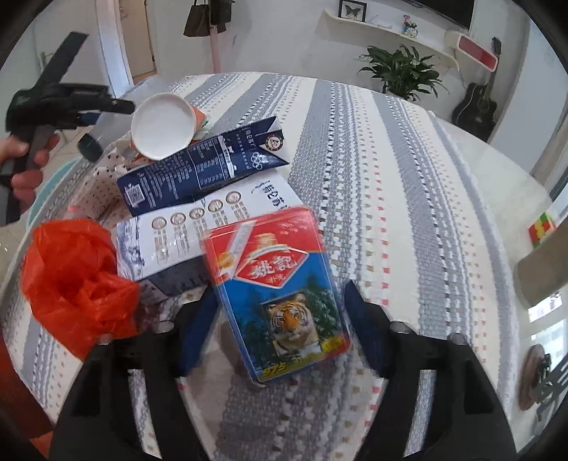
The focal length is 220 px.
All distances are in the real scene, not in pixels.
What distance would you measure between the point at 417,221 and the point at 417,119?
10.99 inches

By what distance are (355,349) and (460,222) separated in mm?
185

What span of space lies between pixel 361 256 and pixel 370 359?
0.333 ft

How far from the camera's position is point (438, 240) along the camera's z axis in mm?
171

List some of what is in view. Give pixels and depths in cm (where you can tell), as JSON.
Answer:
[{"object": "navy carton", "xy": [202, 170], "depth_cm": 15.2}, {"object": "red-and-blue tiger card box", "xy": [277, 284], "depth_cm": 9.9}, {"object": "striped tablecloth", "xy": [391, 213], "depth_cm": 18.5}, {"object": "orange paper cup", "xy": [163, 124], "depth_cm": 13.7}, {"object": "white flattened pack", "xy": [213, 220], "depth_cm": 14.2}, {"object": "orange plastic bag", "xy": [75, 270]}]

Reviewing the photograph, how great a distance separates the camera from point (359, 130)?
26.7cm

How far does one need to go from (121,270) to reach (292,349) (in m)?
0.109

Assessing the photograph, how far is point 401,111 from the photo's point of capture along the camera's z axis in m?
0.329

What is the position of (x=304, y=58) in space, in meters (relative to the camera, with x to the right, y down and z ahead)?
(0.148, -1.242, 1.207)

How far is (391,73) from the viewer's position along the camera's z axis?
0.906m

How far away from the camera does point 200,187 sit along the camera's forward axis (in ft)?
0.507

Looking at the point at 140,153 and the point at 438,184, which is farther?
the point at 438,184

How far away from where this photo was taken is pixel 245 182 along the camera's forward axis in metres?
0.166

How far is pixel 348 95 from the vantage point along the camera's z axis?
1.127 feet

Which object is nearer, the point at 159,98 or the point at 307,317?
the point at 307,317

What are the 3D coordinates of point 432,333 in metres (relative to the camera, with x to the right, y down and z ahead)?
(0.113, 0.078, 0.125)

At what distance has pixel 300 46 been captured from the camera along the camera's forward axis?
1130 mm

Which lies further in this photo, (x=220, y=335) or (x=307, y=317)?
(x=220, y=335)
